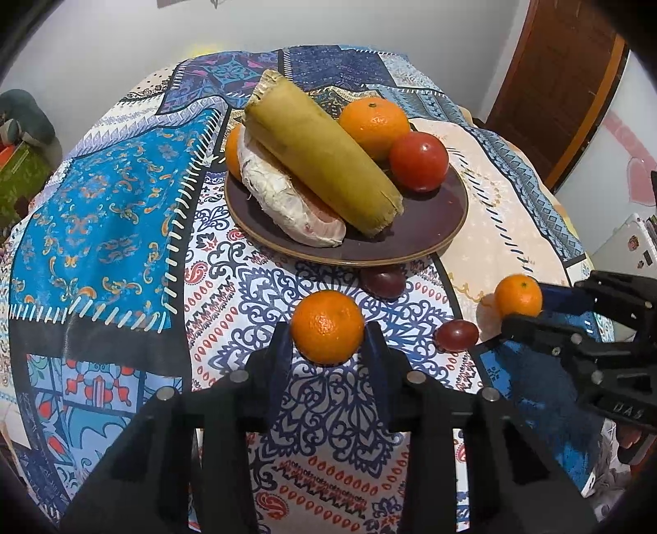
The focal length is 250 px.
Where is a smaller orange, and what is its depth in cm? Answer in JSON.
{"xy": [327, 325], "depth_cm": 11.0}
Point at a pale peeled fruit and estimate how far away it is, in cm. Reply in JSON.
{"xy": [295, 208], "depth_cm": 13.4}
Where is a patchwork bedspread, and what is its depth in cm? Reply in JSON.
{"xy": [133, 286], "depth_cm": 13.6}
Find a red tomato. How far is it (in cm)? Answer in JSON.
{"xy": [418, 156], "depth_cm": 16.6}
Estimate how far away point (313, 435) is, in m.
0.104
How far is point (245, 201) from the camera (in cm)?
16.4
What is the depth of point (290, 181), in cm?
13.2
